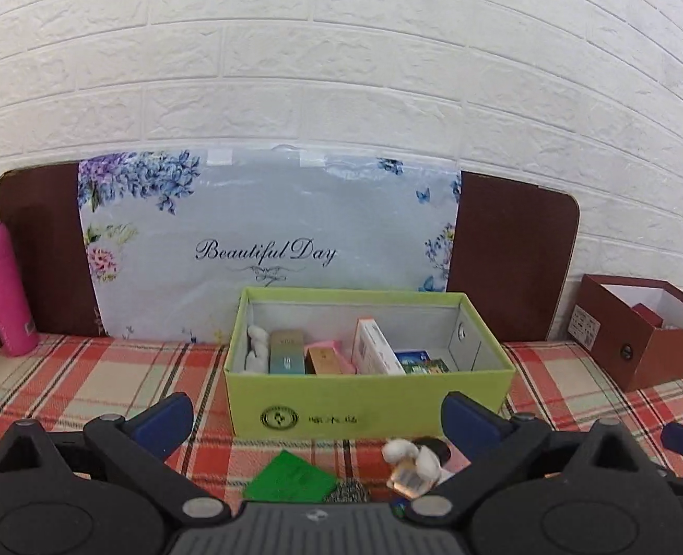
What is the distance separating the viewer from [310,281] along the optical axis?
1.606 ft

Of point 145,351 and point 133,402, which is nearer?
point 133,402

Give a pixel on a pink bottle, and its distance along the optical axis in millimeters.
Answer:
[3,289], 378 millimeters

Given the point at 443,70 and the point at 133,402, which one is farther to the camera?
the point at 443,70

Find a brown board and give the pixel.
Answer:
[515, 255]

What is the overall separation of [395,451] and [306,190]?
1.011ft

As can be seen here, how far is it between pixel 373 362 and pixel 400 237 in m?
0.166

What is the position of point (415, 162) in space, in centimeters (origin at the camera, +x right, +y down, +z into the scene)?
(9.3, -14.4, 46.3)

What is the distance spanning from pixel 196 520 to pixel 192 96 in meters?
0.463

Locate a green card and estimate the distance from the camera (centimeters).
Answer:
(291, 477), 30.0 centimeters

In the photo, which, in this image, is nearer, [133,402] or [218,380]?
[133,402]

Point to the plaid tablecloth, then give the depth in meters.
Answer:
[113, 370], 0.418 meters

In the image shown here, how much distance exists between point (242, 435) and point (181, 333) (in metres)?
0.211

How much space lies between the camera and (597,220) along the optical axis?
53.4 cm

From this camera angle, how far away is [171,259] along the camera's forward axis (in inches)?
17.95

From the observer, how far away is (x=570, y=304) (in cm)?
58.8

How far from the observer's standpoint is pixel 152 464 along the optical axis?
2.66 inches

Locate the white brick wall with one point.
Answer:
[322,51]

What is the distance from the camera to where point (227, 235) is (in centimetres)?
45.4

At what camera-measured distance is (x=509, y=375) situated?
1.144 feet

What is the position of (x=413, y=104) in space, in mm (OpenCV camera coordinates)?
(91, -214, 441)

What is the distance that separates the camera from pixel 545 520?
4.9cm

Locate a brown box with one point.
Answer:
(656,333)
